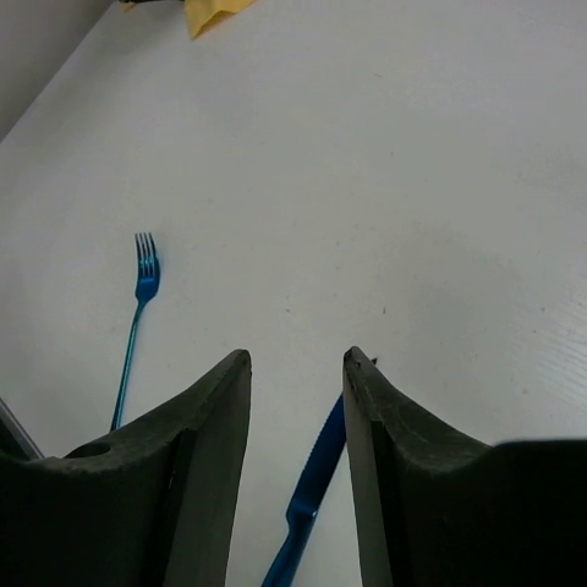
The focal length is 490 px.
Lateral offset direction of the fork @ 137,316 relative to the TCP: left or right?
left

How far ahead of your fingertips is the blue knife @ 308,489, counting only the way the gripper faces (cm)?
2.2

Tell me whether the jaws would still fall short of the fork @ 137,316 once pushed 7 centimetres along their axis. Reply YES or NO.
YES

